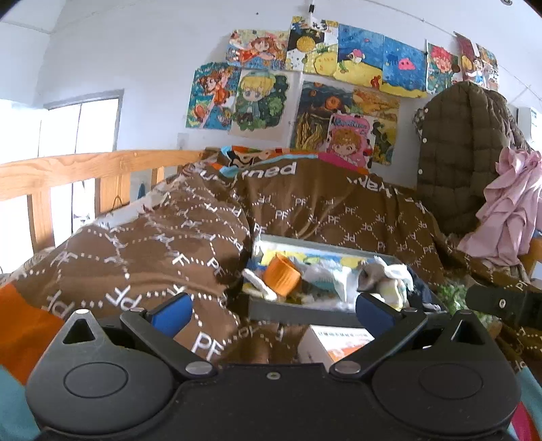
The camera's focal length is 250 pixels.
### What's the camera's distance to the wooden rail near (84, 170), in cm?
37.2

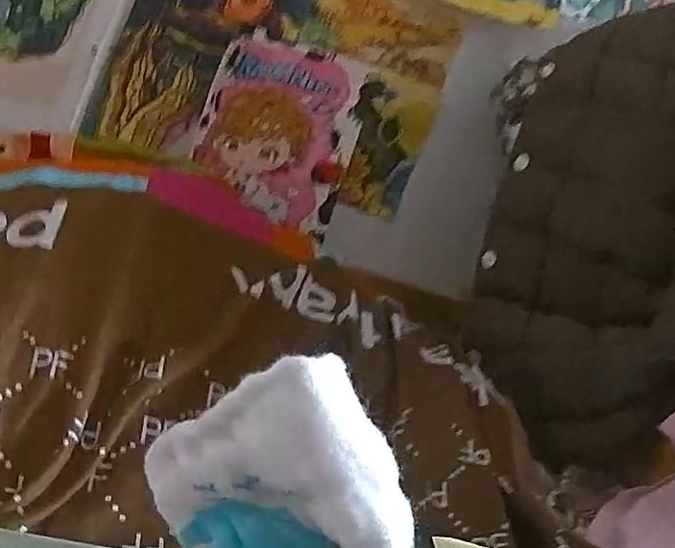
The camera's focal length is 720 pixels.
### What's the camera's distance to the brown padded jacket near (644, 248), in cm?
81.9

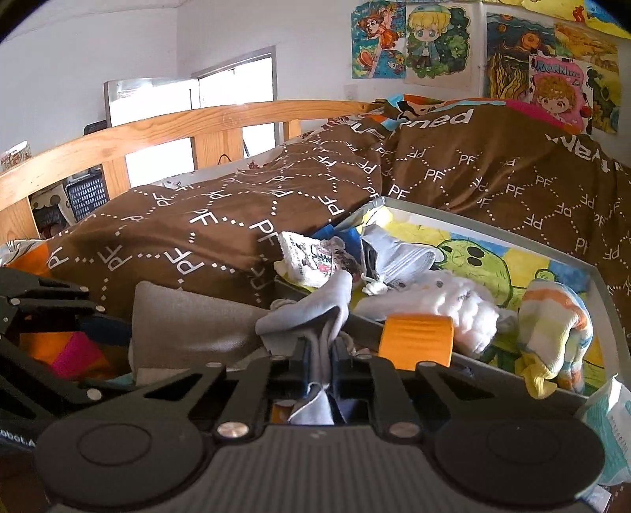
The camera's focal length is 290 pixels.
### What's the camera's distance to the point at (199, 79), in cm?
168.8

